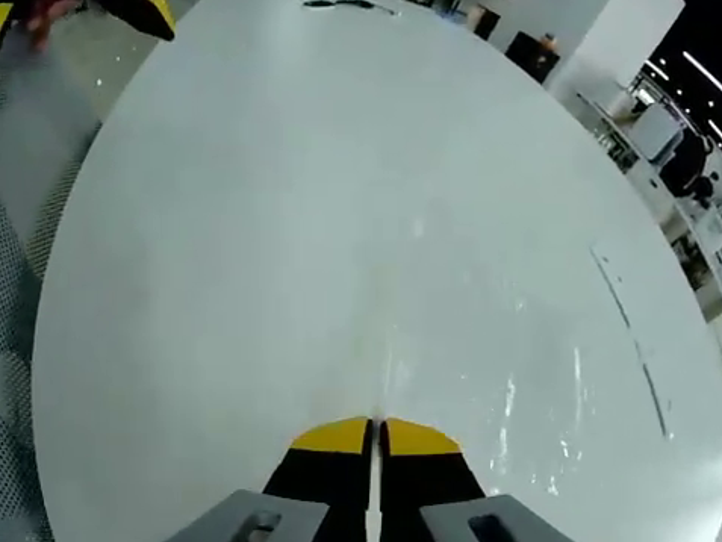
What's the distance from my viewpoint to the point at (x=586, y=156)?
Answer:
613 mm
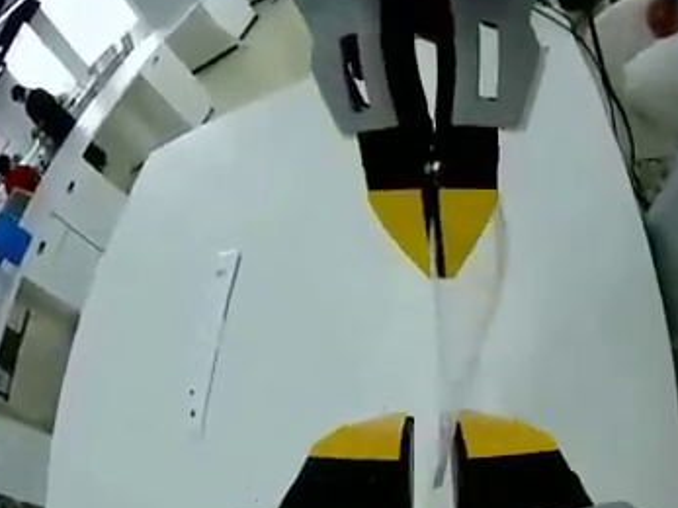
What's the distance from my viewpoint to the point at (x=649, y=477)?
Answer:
238 mm
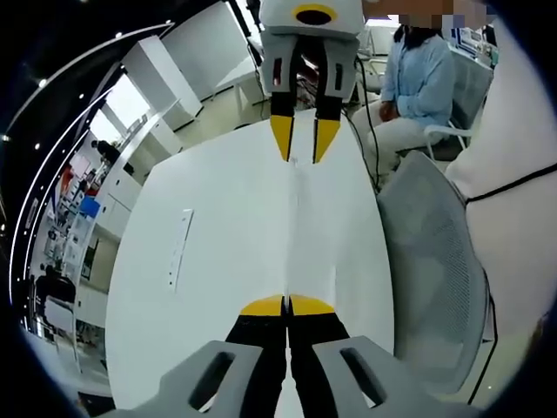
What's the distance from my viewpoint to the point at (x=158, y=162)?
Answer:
2585 mm
